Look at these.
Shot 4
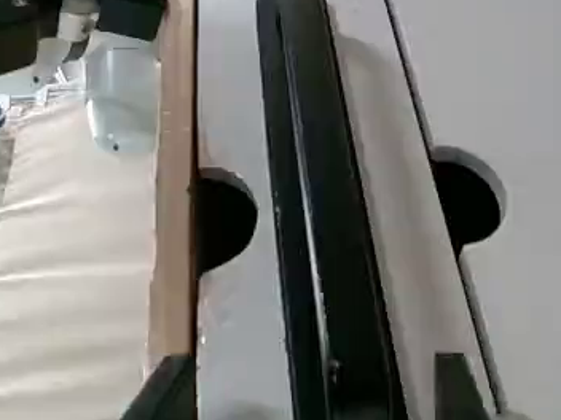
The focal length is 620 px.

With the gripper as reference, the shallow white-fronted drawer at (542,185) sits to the right.
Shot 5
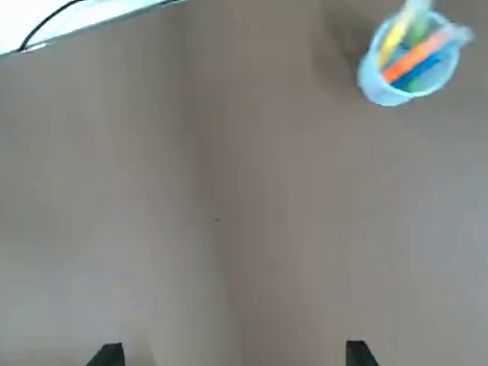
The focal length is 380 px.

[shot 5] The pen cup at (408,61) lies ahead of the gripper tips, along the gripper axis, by 286 mm.
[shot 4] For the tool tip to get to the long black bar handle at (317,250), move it 0 mm to the right, 31 mm up and 3 mm forward.
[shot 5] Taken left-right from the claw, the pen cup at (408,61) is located 174 mm to the right.
